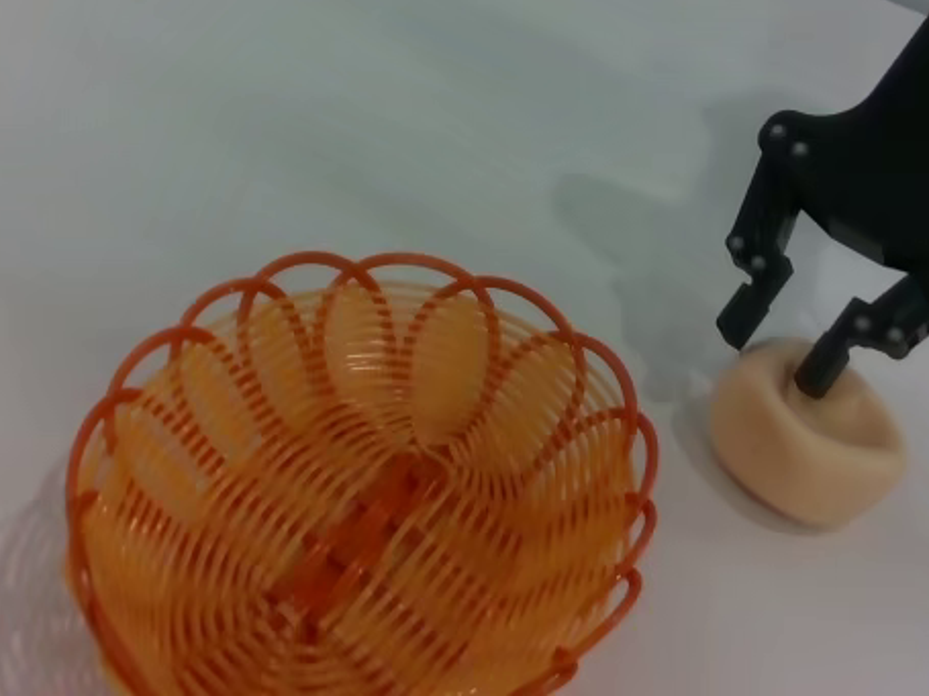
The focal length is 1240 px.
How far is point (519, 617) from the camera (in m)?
0.30
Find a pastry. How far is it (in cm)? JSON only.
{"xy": [805, 435], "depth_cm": 39.1}
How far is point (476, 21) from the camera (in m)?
0.65
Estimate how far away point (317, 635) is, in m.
0.30
